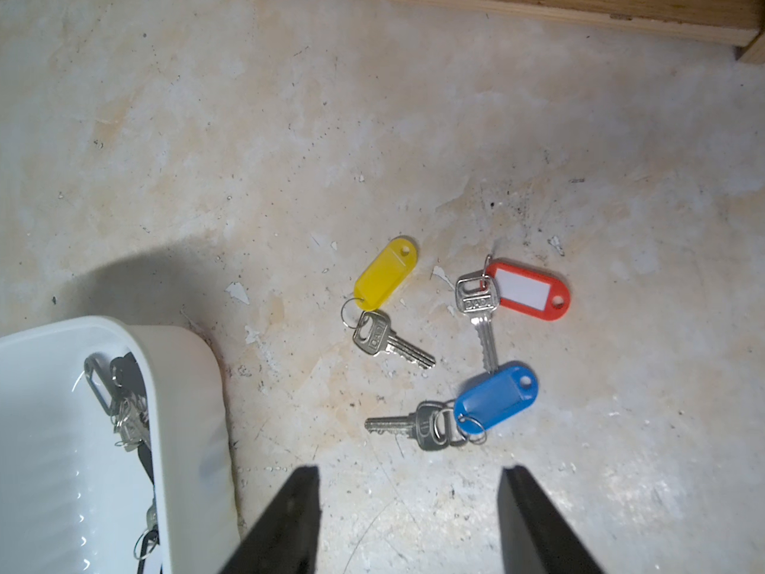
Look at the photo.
- If the goal is clearance from the white-labelled red key @ (x=527, y=291), is the correct sideways move for the gripper right or left?
= left
- Seen from the wrist camera, is moving the yellow-tagged key @ (x=385, y=272) toward the white-labelled red key @ (x=527, y=291) a move to the right or to the left?
= right
